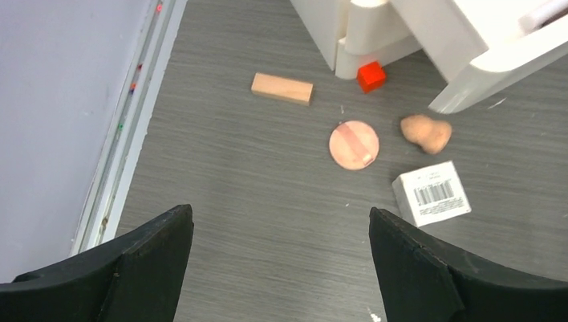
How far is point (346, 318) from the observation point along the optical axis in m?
0.37

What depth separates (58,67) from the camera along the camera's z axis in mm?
402

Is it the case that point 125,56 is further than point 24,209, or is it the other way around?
point 125,56

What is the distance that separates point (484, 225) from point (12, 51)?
1.732ft

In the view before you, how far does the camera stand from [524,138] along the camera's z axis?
403 millimetres

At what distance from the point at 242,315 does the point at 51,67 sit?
0.35 meters

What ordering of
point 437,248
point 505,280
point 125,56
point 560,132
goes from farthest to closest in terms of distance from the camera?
point 125,56 > point 560,132 > point 437,248 > point 505,280

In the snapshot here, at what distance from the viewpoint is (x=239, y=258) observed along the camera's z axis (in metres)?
0.40

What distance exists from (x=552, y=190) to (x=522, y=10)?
22.2 centimetres

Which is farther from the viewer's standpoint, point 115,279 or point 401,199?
point 401,199

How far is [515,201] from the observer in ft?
1.27

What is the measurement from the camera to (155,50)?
501 mm

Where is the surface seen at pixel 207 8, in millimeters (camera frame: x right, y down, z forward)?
(-107, -213, 491)

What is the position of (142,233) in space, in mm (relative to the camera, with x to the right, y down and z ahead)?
(-45, 23, 110)

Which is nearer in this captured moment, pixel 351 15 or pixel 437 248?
pixel 437 248

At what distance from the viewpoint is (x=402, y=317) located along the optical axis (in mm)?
107

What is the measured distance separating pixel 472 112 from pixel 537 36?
0.23m

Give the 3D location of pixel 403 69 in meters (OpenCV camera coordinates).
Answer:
(0.152, -0.115, 0.441)

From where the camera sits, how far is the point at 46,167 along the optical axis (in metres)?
0.41

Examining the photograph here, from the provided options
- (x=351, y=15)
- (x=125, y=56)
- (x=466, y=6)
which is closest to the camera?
(x=466, y=6)

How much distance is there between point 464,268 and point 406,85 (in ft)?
1.28

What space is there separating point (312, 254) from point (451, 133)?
0.20 metres

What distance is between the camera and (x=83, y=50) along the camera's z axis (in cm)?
43.7
